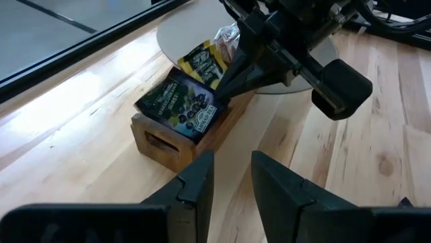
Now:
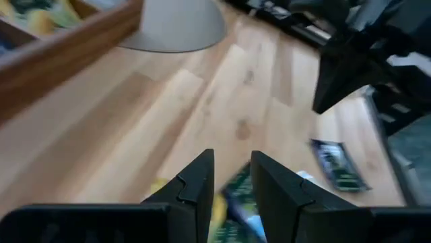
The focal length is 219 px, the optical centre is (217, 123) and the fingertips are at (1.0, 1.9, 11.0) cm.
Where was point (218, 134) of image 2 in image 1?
[361, 170]
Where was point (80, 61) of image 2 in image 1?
[232, 116]
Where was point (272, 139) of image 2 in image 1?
[419, 174]
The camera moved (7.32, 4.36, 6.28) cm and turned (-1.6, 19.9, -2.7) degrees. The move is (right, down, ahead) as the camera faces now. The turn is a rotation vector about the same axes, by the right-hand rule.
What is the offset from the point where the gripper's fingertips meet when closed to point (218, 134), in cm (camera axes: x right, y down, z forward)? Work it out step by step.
In image 1: (361, 170)
Lens distortion: small
Without the rotation = (361, 170) rotated by (1.6, -19.9, 2.7) degrees = (267, 162)
Disparity in x = 267 − 218 = 49 px
Pixels from centre = 267 − 217 = 50 px
Depth = (focal length × move right − pixels from centre × move ahead) / disparity = (219 × 7.32 − 50 × 6.28) / 49 = (1603.08 − 314) / 49 = 1289.08 / 49 = 26.3 cm
Right of the camera = (x − centre x) × depth / focal length = (218 − 217) × 26.3 / 219 = 0.1 cm
Down from the camera = (y − centre y) × depth / focal length = (134 − 123) × 26.3 / 219 = 1.3 cm
From the fingertips = (right, down, depth) − fingertips = (0.1, 1.3, 26.3) − (1.0, 1.9, 11.0) = (-0.9, -0.6, 15.3) cm
Is that point where the fingertips would close? no
